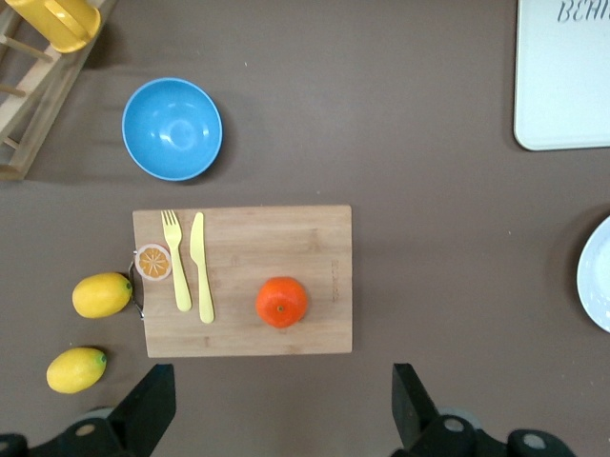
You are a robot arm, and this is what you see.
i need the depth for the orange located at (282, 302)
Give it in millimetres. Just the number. 519
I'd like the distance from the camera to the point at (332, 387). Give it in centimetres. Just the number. 61
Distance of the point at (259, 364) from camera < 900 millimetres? yes
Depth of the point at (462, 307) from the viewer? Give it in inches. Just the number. 23
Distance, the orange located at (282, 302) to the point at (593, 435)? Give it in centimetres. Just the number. 60
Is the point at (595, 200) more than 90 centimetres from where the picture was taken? no
